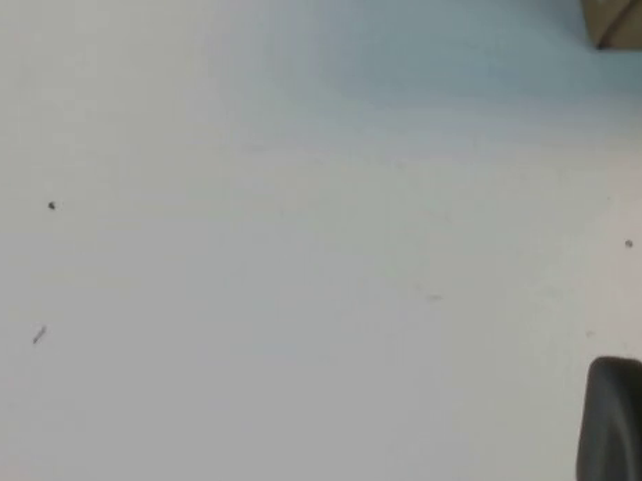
Calculate the distance from the point at [558, 162] to the point at [307, 144]. Use mm. Answer in JSON.
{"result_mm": 114}
Camera-to-point at [404, 82] range? Use mm. Answer in JSON.
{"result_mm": 378}
Along the viewing direction, how far away is the point at [467, 45]? Use mm. Answer in JSON.
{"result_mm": 390}
Depth order question: does the point at [558, 162] come after the point at [108, 386] going away from the camera? Answer in JSON.
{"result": true}
Based on this photo, what's the distance between the point at [246, 208] and the point at [635, 318]? Use mm. Answer in JSON.
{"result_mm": 171}
